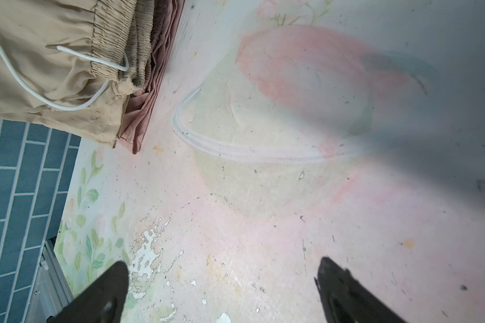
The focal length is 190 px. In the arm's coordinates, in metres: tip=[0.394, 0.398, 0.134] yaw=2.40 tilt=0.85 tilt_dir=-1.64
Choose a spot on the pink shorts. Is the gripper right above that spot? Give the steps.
Pink shorts: at (148, 106)
Where the gripper would land: (287, 229)
Error right in the picture: about -0.213 m
Error up in the picture: about 0.166 m
Picture right, in the arm's axes = (cos(yaw), sin(yaw)) = (cos(2.40), sin(2.40)) = (-0.737, 0.675)
Picture up, in the arm's axes = (-sin(yaw), cos(yaw)) = (-0.675, -0.737)
Move = error right * picture right + error up * picture up = -0.213 * (-0.737, 0.675) + 0.166 * (-0.675, -0.737) = (0.045, -0.266) m
Goal = tip + move = (0.394, 0.398) + (0.045, -0.266) = (0.439, 0.132) m
Length of the move = sqrt(0.045^2 + (-0.266)^2) = 0.270 m
Lined up (within 0.02 m)? 0.270 >= 0.02, so no
